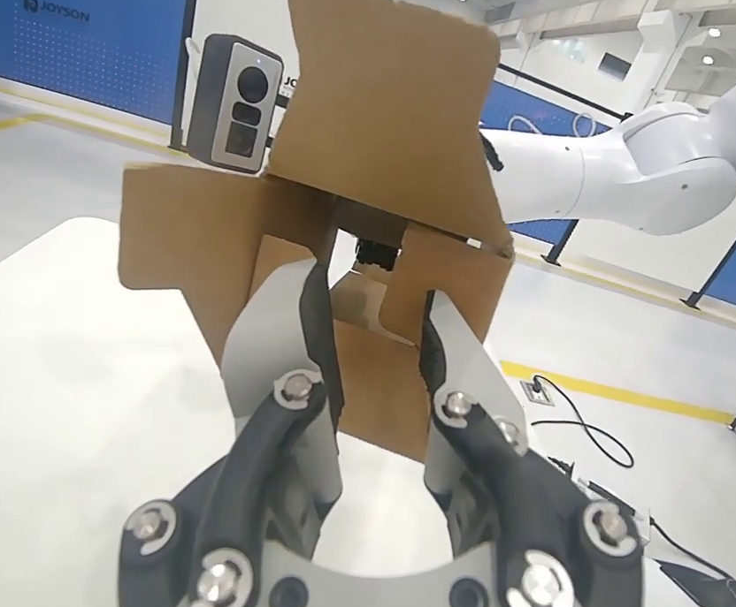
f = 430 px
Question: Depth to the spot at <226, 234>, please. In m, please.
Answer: 0.122

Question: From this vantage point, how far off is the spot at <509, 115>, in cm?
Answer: 286.9

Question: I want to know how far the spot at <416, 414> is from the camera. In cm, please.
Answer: 13.8

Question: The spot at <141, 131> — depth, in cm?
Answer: 287.3

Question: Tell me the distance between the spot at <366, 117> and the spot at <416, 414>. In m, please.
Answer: 0.092

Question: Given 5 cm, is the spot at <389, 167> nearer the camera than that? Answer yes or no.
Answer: No

